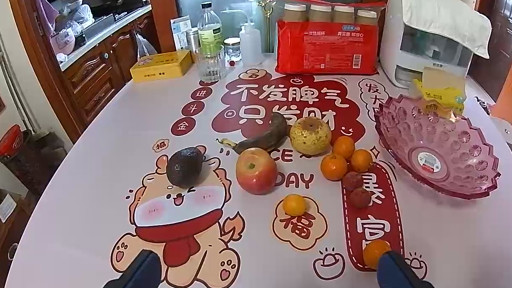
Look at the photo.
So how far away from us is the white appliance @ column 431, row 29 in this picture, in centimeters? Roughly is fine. Maybe 44 centimeters.
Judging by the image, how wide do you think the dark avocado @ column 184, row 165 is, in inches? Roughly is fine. It measures about 2 inches.
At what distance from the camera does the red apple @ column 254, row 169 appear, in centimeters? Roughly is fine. Roughly 38 centimeters.
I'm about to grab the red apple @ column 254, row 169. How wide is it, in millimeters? Somewhere near 63 millimeters.
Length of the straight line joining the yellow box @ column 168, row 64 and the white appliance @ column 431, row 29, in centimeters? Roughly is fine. Somewhere around 72 centimeters.
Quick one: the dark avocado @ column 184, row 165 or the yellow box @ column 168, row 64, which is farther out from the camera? The yellow box, by depth.
